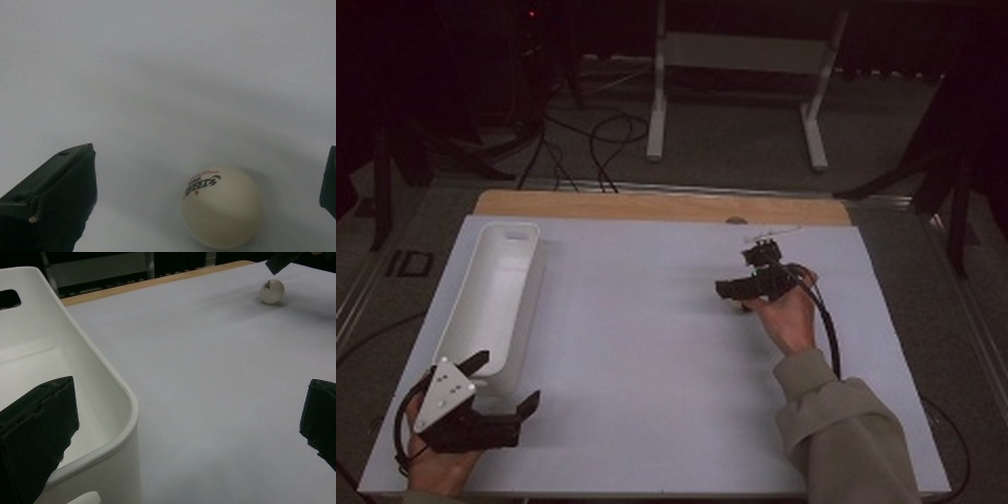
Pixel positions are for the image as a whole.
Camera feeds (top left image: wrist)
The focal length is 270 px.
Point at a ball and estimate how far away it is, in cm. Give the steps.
Pixel: (221, 207)
Opposite edges: (222, 167), (222, 248)
Apparent size = 248 - 167 = 81 px
Real size ≈ 3.8 cm
Depth = focal length × real size / apparent size = 270 × 3.8 / 81 = 12.7 cm
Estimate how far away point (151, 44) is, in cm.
20.2
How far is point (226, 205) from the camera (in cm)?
12.0
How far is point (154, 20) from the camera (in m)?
0.211
